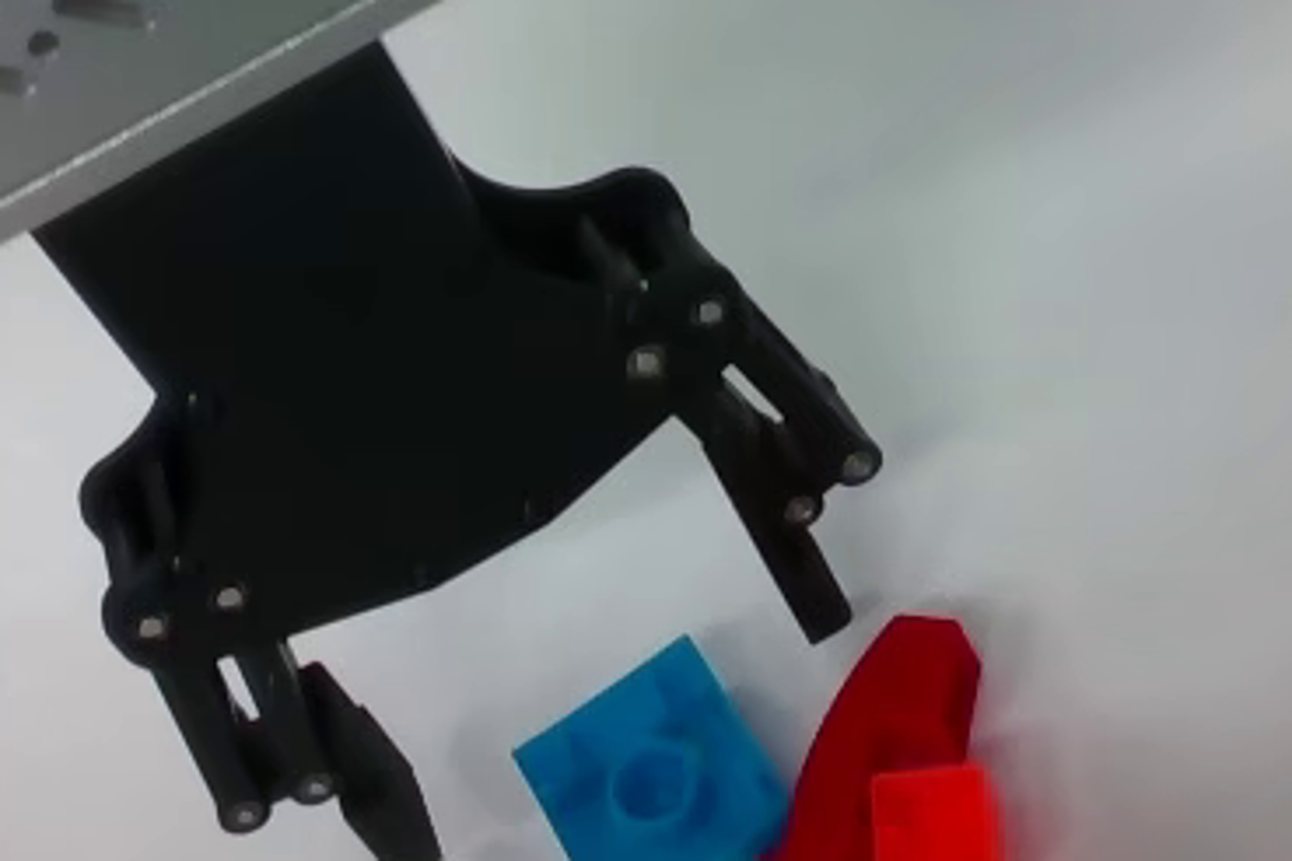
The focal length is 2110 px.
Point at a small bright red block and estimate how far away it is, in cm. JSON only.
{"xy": [943, 834], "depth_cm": 28.6}
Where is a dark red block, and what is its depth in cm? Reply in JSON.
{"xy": [852, 792], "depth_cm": 29.1}
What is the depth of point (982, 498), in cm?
32.1
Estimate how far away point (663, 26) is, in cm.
39.7
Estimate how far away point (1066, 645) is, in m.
0.305
